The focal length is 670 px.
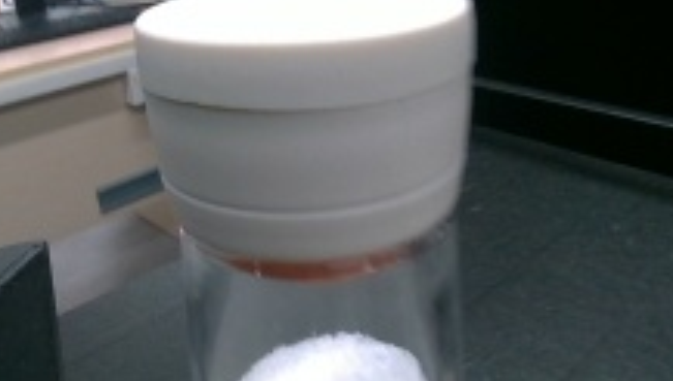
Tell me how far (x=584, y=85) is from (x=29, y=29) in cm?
114.4

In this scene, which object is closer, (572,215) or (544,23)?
(572,215)

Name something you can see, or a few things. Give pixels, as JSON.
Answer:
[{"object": "white jar", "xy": [320, 298]}]

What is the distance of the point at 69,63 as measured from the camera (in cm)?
130.7

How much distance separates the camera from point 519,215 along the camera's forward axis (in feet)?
1.069

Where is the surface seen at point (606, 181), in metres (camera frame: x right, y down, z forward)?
(0.142, -0.005, 0.362)

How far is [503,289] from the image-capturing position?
10.60 inches

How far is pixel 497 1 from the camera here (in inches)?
51.78

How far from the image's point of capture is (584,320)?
248 millimetres

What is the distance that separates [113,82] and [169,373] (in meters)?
1.283

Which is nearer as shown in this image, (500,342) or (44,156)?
(500,342)

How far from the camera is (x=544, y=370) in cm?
22.4

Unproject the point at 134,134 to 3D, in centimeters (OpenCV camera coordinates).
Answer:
(-44.9, -12.4, 148.5)

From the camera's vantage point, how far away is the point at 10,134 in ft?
4.211

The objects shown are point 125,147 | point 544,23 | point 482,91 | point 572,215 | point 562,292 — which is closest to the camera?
point 562,292

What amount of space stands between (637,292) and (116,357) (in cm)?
19.9

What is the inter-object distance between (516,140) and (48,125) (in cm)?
115.3

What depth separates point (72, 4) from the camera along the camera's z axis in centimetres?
164.6
